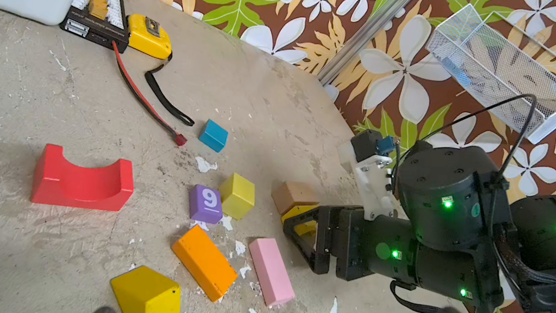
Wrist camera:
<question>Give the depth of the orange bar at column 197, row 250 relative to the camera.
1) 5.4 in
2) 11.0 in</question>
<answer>2)</answer>
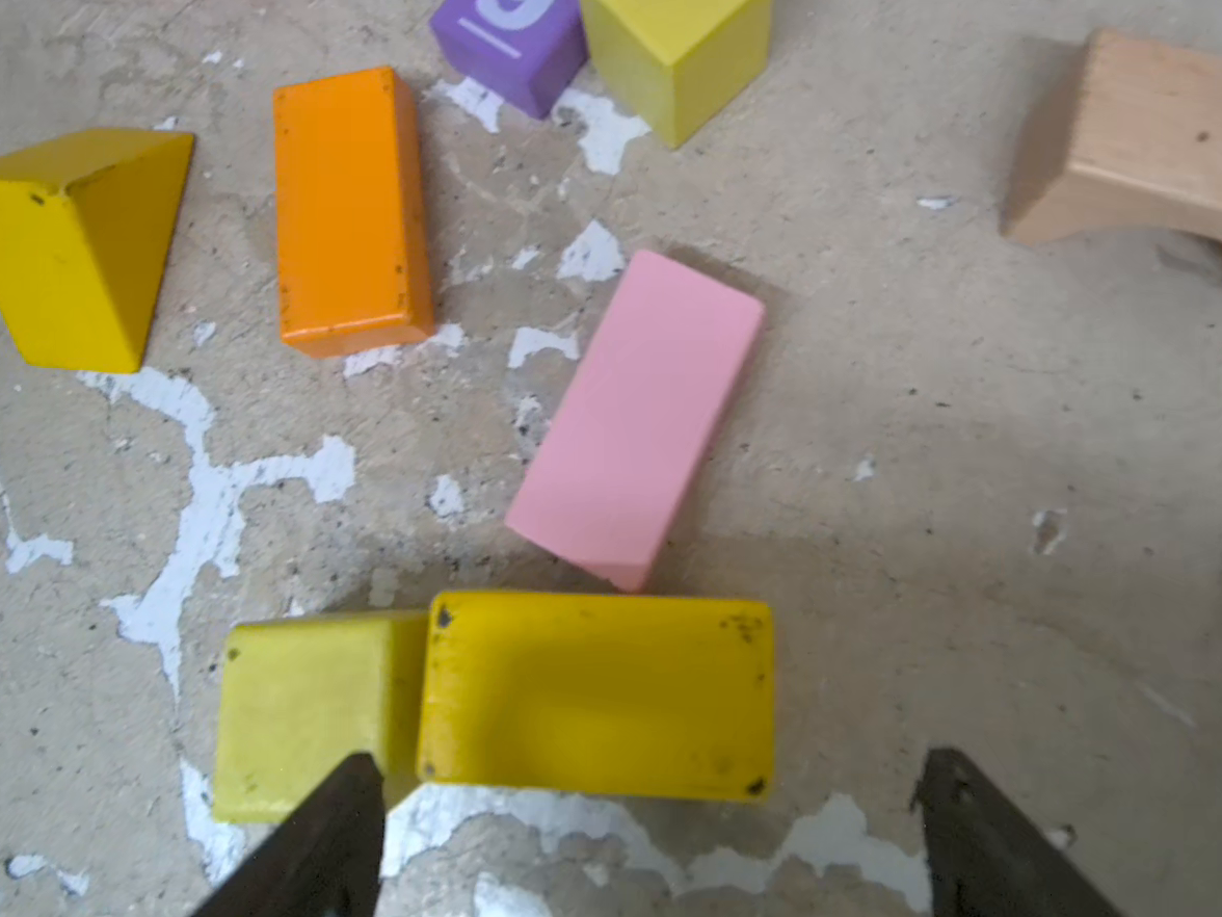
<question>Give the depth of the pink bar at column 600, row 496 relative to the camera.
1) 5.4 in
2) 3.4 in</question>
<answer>1)</answer>
